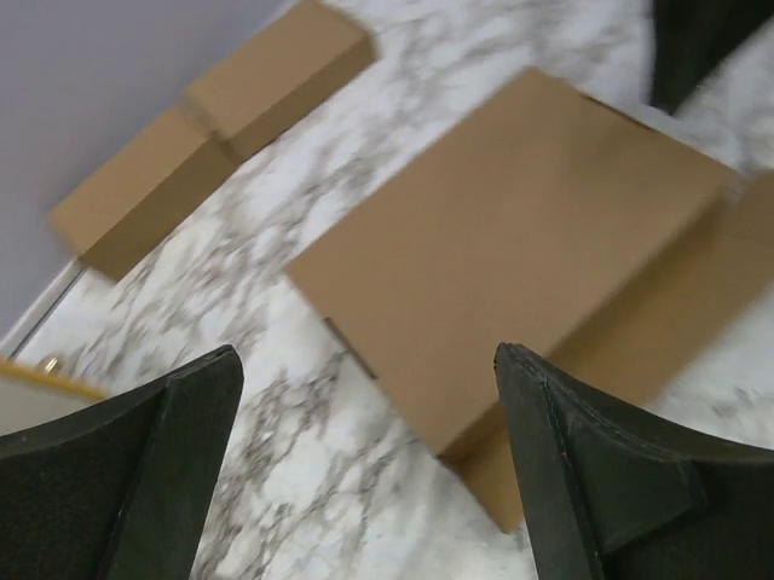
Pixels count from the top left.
Tell me the distance between the box seen at (146,190) and the cardboard seen at (558,228). (Unit: cm) Return JSON.
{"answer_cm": 39.0}

Length of the box seen at (146,190), in cm? Return JSON.
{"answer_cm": 17.4}

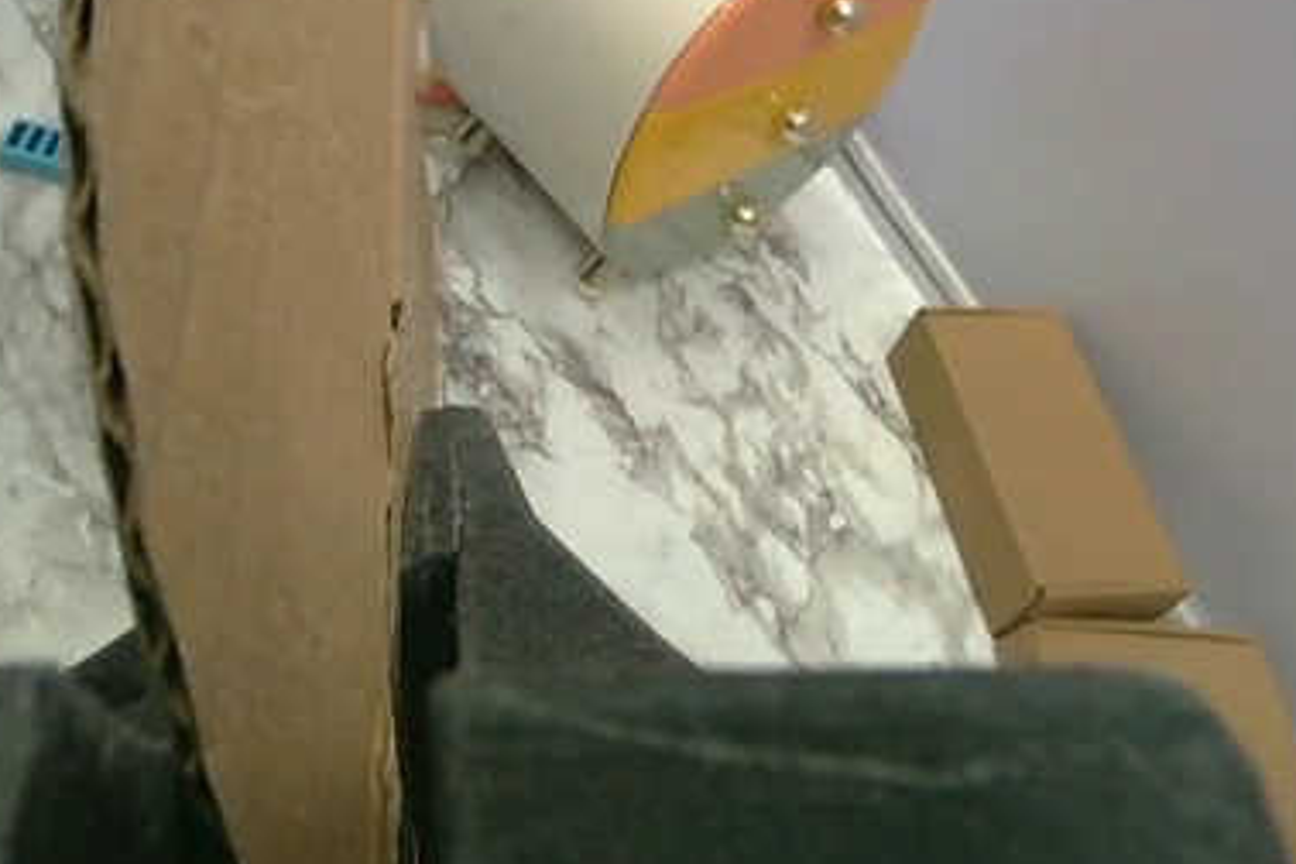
Tell me the distance between the box seen at (1218,663) and the cardboard seen at (1037,481). (Unit: cm) Return JSON.
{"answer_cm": 12.4}

Length of the cardboard seen at (1037,481), in cm? Return JSON.
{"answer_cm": 18.3}

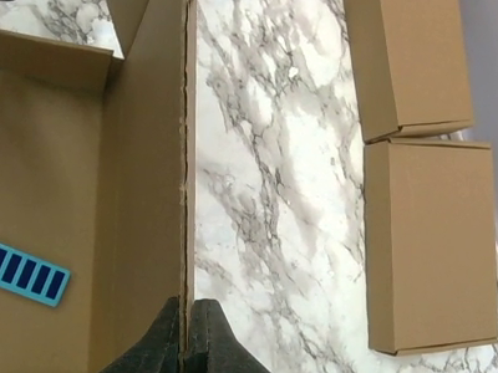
Tell me the distance between the box seen at (428,188) and the cardboard seen at (46,151). (Unit: cm) Return JSON.
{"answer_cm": 34.5}

